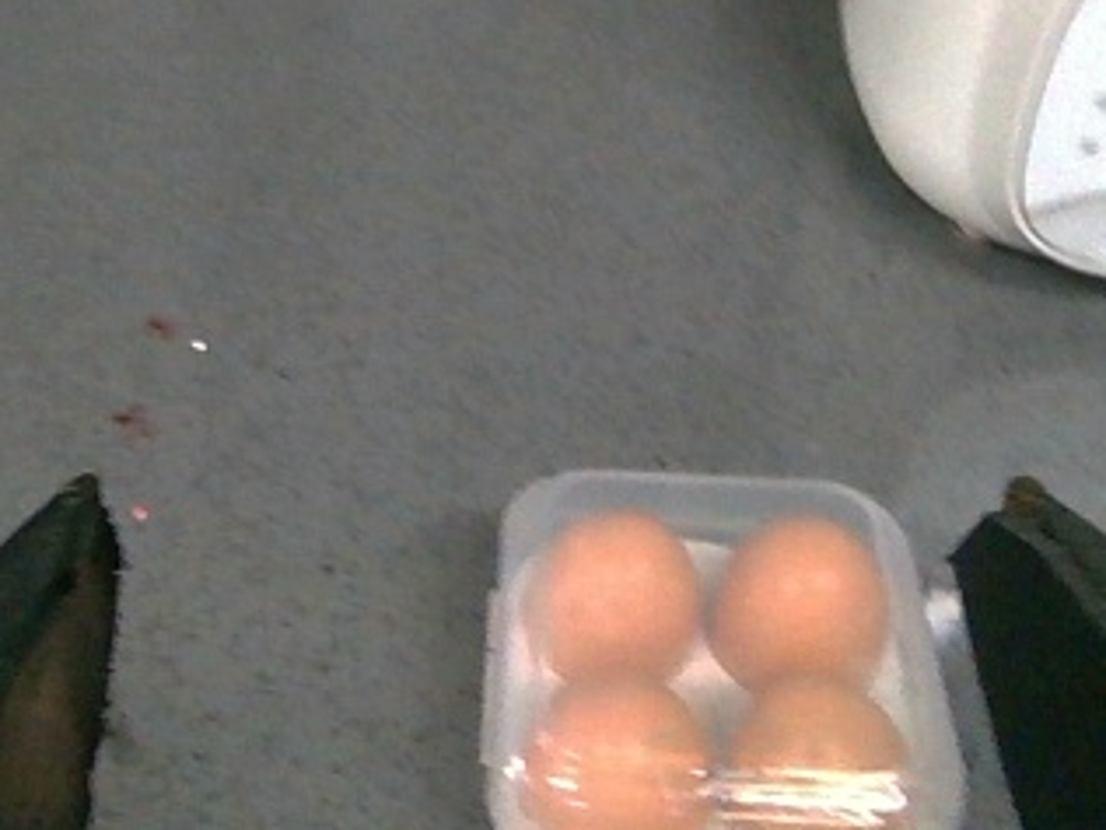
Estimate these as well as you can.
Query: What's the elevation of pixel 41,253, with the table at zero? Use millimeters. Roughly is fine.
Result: 0mm.
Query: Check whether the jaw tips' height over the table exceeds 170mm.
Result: Yes.
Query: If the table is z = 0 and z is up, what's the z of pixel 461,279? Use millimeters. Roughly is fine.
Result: 0mm.
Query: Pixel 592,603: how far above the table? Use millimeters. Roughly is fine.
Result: 55mm.
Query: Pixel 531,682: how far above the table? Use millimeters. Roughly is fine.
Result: 52mm.
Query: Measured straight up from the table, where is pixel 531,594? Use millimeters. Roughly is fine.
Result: 54mm.
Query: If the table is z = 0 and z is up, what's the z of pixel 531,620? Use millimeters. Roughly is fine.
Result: 54mm.
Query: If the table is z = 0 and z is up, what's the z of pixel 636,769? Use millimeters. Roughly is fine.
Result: 57mm.
